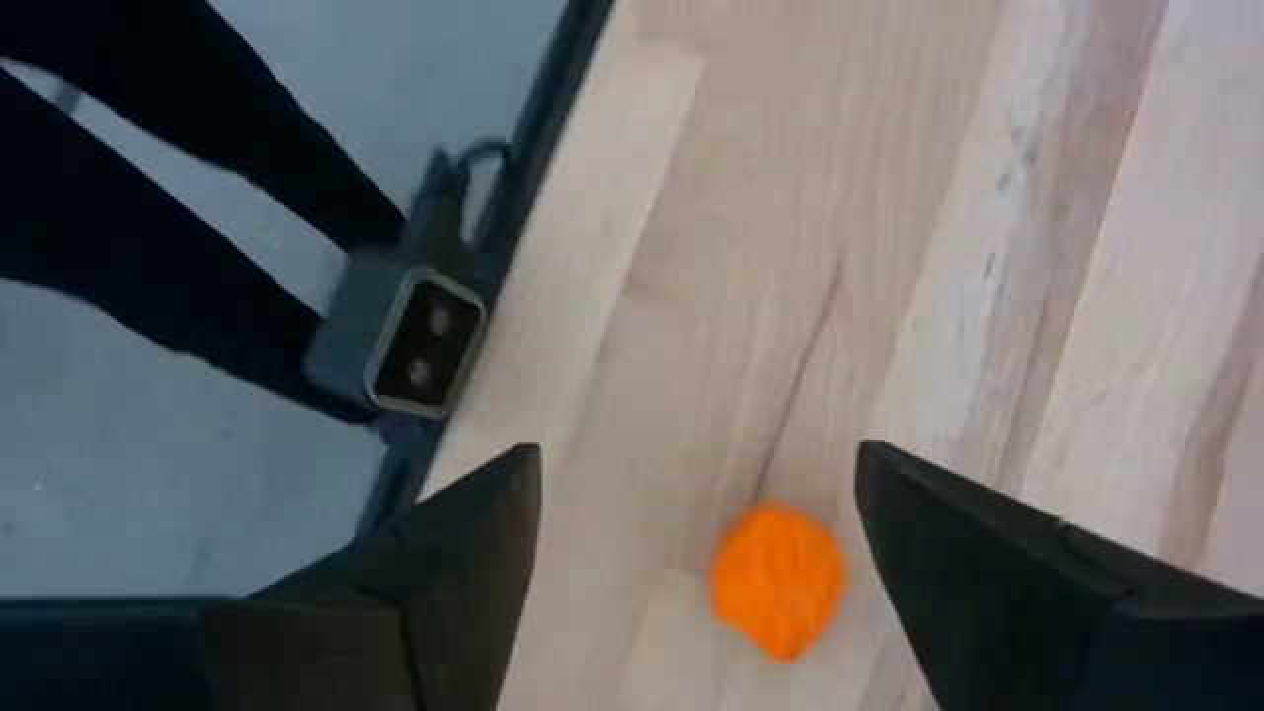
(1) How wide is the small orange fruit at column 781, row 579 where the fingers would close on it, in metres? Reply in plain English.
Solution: The small orange fruit at column 781, row 579 has a width of 0.04 m.
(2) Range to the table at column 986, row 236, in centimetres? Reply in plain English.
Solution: In this image, the depth of the table at column 986, row 236 is roughly 20 cm.
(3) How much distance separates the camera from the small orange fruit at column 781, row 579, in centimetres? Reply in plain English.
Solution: From the viewpoint of this photo, the small orange fruit at column 781, row 579 is 17 cm away.
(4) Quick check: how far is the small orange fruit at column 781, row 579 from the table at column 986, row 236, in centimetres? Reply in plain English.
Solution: The distance from the small orange fruit at column 781, row 579 to the table at column 986, row 236 is 13 cm.
